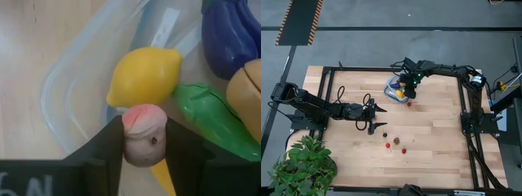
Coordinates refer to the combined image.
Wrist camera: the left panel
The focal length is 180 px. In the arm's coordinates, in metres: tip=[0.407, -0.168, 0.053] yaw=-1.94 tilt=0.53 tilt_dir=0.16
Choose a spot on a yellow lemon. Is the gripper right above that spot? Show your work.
Yellow lemon: at (145, 76)
Where the gripper would land: (138, 126)
Error right in the picture ≈ 0.004 m
Error up in the picture ≈ 0.032 m
Picture right, in the arm's axes = (cos(yaw), sin(yaw)) = (cos(-1.94), sin(-1.94)) = (-0.361, -0.933)
Picture up, in the arm's axes = (-sin(yaw), cos(yaw)) = (0.933, -0.361)
Move = error right · picture right + error up · picture up = 0.004 · (-0.361, -0.933) + 0.032 · (0.933, -0.361) = (0.028, -0.015) m
Target = tip + move = (0.407, -0.168) + (0.028, -0.015) = (0.435, -0.183) m
Length of the move = √(0.028² + (-0.015)²) = 0.032 m
Lined up (within 0.02 m)? 0.032 ≥ 0.02, so no
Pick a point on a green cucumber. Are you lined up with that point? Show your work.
Green cucumber: at (209, 114)
Where the gripper would land: (138, 126)
Error right in the picture ≈ 0.043 m
Error up in the picture ≈ 0.007 m
Picture right, in the arm's axes = (cos(yaw), sin(yaw)) = (cos(-1.94), sin(-1.94)) = (-0.361, -0.933)
Picture up, in the arm's axes = (-sin(yaw), cos(yaw)) = (0.933, -0.361)
Move = error right · picture right + error up · picture up = 0.043 · (-0.361, -0.933) + 0.007 · (0.933, -0.361) = (-0.009, -0.043) m
Target = tip + move = (0.407, -0.168) + (-0.009, -0.043) = (0.398, -0.211) m
Length of the move = √((-0.009)² + (-0.043)²) = 0.044 m
Lined up (within 0.02 m)? 0.044 ≥ 0.02, so no
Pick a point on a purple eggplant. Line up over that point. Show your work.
Purple eggplant: at (231, 35)
Where the gripper would land: (138, 126)
Error right in the picture ≈ 0.057 m
Error up in the picture ≈ 0.057 m
Picture right, in the arm's axes = (cos(yaw), sin(yaw)) = (cos(-1.94), sin(-1.94)) = (-0.361, -0.933)
Picture up, in the arm's axes = (-sin(yaw), cos(yaw)) = (0.933, -0.361)
Move = error right · picture right + error up · picture up = 0.057 · (-0.361, -0.933) + 0.057 · (0.933, -0.361) = (0.033, -0.074) m
Target = tip + move = (0.407, -0.168) + (0.033, -0.074) = (0.440, -0.242) m
Length of the move = √(0.033² + (-0.074)²) = 0.081 m
Lined up already (within 0.02 m)? 0.081 ≥ 0.02, so no
